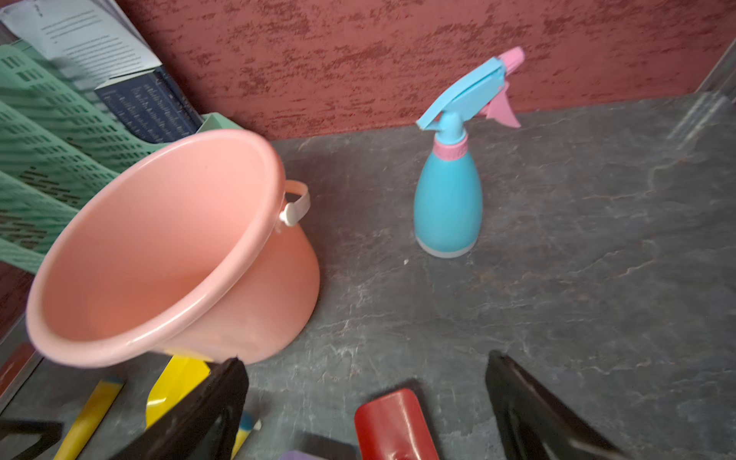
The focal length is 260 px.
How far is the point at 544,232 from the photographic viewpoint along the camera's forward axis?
32.7cm

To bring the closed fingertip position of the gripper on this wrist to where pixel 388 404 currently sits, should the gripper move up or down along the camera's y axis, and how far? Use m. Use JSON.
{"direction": "down", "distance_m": 0.113}

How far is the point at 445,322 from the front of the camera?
29.5 cm

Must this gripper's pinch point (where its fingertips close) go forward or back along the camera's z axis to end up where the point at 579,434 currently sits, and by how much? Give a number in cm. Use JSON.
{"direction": "back", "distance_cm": 3.5}

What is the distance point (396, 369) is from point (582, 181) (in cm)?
34.0

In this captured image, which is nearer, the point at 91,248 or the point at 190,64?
the point at 91,248

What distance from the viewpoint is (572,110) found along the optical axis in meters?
0.43

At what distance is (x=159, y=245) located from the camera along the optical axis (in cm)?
29.8

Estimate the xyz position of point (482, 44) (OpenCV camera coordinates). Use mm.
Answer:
(190, -267, 409)

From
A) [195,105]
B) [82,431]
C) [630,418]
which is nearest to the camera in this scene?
[630,418]

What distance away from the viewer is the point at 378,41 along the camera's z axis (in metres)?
0.43

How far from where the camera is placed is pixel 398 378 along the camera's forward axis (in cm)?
27.5

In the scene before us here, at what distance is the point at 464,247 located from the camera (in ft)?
1.05

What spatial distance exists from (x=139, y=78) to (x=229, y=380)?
0.57m

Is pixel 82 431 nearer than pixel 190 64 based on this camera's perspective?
Yes

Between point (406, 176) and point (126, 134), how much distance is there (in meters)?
0.55

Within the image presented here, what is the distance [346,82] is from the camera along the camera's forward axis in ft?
1.59

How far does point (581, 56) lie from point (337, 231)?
1.505 ft

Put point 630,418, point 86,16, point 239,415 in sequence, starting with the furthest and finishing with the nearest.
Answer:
1. point 86,16
2. point 630,418
3. point 239,415

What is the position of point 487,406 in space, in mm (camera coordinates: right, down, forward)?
(119, 161, 246)

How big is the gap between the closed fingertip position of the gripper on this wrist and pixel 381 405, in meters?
0.20

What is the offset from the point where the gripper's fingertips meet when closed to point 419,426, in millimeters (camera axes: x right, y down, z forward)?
(52, 123, 144)

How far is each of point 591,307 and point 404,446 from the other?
232mm

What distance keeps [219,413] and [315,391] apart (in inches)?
9.30

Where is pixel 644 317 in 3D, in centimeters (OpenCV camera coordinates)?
(27.9, 8.6, 25.5)

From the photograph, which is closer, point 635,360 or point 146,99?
point 635,360

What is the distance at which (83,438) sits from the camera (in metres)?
0.30
